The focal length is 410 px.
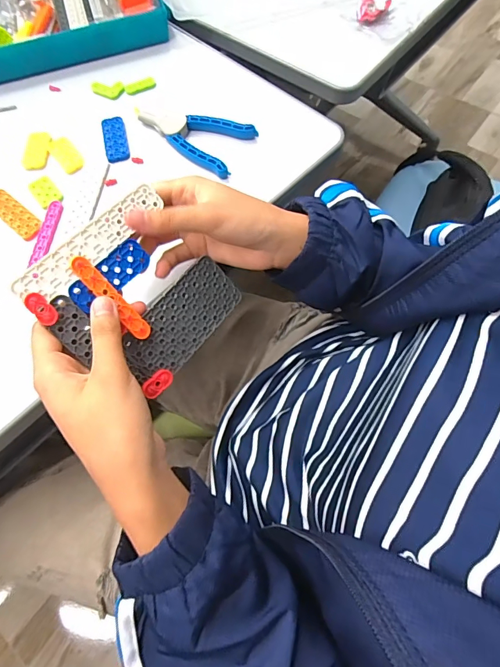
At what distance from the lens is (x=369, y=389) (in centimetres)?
31.9

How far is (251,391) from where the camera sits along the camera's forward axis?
1.384ft

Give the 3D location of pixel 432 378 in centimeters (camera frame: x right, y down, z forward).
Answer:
(9.6, 2.3, 22.8)

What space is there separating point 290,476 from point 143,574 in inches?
5.24

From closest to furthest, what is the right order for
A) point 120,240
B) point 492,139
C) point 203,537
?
1. point 203,537
2. point 120,240
3. point 492,139

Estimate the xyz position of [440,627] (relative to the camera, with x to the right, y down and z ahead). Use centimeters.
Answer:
(5.8, 8.9, 13.9)

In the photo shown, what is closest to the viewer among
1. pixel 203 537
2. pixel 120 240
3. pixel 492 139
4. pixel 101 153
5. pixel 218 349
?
pixel 203 537

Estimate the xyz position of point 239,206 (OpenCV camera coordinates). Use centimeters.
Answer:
(-0.8, -9.5, 29.6)

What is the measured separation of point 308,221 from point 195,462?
30.7cm

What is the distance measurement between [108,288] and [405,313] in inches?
7.99

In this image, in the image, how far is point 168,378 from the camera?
0.307 meters

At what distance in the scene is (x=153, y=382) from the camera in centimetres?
30.3

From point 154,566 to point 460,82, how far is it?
1586 millimetres

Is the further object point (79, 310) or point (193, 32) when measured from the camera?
point (193, 32)

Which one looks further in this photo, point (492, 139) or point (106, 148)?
point (492, 139)

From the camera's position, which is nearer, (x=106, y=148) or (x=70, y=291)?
(x=70, y=291)

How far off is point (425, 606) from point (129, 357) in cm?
22.2

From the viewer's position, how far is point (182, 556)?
24.6 cm

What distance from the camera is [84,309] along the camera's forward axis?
0.280 metres

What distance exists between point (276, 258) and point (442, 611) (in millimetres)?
239

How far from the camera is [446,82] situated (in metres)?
1.282

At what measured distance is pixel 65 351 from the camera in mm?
275

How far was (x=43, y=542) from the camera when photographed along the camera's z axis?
0.399 m
